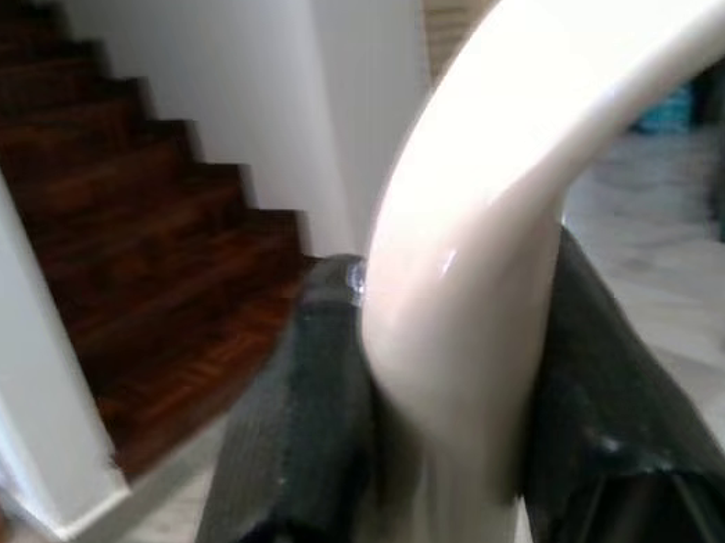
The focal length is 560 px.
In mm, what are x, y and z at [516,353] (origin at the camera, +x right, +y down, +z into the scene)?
(16, 9, 59)

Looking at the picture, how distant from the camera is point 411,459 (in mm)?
66

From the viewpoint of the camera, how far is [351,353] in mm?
63

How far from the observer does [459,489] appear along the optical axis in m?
0.07

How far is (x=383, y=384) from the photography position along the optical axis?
0.204 feet

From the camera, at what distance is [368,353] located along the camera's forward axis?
0.06 m

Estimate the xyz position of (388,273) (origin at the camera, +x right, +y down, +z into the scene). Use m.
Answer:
(0.003, 0.000, 0.060)

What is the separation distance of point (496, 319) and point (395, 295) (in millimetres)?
11

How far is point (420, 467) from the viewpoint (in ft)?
0.22

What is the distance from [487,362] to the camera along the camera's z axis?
0.06m

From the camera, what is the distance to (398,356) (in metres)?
0.06

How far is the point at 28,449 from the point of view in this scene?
97.7 cm

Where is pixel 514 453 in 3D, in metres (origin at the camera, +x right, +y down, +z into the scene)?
(0.018, 0.022, 0.068)
